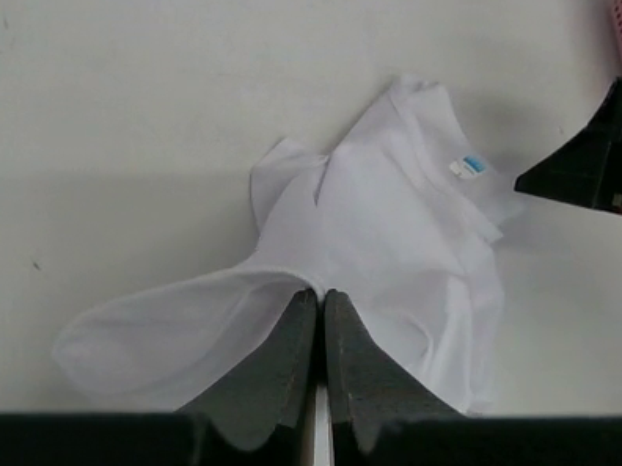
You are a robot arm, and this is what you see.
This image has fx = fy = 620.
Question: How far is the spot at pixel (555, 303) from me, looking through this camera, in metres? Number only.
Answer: 0.578

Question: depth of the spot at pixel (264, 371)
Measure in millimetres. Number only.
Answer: 95

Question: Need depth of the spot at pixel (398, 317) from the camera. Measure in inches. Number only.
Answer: 19.9

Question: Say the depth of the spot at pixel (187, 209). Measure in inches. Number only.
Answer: 19.5

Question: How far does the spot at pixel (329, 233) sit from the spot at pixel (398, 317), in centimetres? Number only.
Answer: 9.0

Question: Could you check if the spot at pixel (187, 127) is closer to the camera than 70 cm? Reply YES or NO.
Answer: YES.

